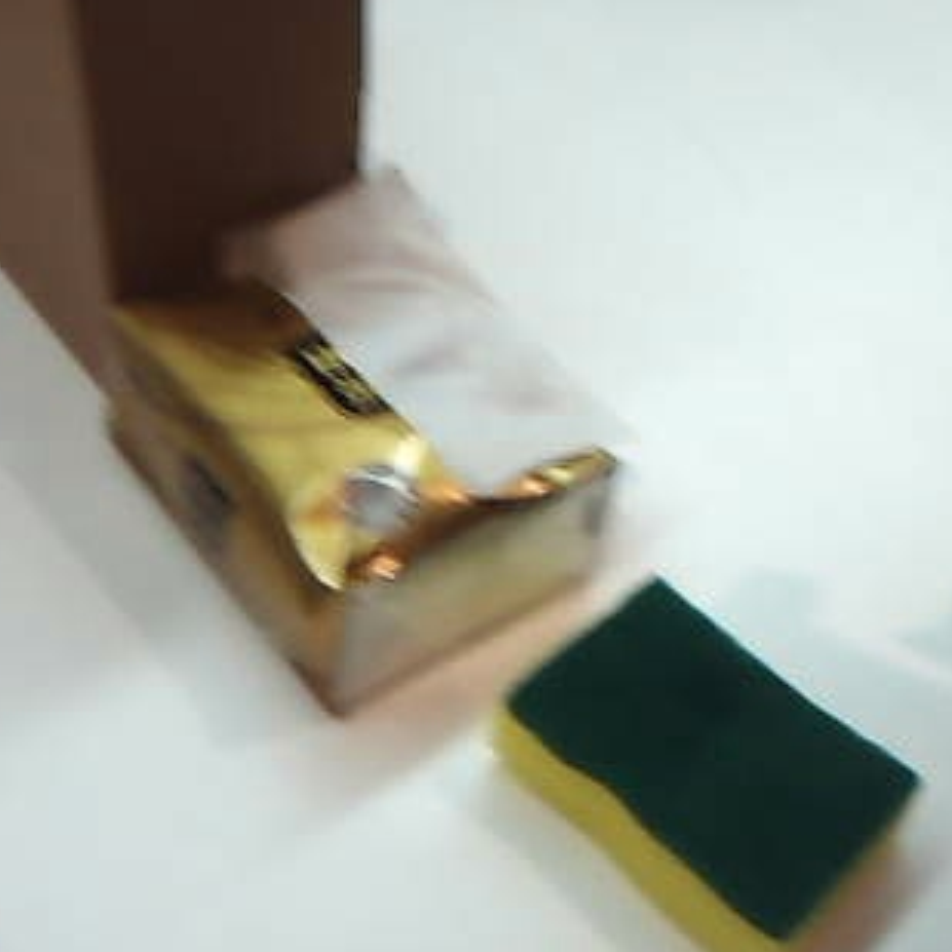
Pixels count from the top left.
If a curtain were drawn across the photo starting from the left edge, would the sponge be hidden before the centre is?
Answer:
No.
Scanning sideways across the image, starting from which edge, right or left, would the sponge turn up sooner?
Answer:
Right.
